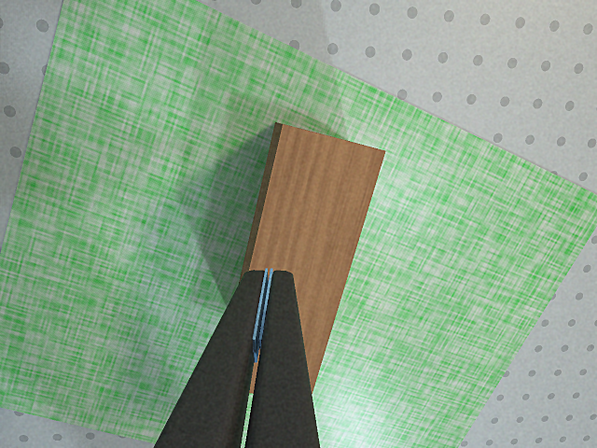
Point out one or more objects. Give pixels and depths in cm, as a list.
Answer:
- block (312, 224): 15.3 cm

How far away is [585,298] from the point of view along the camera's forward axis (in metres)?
0.257

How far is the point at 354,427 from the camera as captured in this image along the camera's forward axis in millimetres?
265

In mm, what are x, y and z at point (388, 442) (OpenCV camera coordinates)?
(65, 159, 272)

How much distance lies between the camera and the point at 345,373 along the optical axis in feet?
0.826

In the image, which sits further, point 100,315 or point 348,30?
point 100,315

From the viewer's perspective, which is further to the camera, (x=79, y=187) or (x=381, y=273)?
(x=381, y=273)

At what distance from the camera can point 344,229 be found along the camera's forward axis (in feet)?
0.510

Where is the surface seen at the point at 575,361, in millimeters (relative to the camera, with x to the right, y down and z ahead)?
(200, 99, 271)

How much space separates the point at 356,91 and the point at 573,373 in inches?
10.15

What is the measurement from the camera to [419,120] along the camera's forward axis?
0.210 meters

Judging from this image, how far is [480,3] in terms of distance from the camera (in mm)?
198

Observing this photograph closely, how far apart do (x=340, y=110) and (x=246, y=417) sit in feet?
0.679

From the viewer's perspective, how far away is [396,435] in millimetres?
271

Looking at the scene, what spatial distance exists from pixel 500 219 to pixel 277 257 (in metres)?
0.155

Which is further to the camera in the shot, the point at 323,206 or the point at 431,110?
the point at 431,110

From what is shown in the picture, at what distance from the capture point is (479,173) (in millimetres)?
223

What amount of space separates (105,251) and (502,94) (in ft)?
0.792
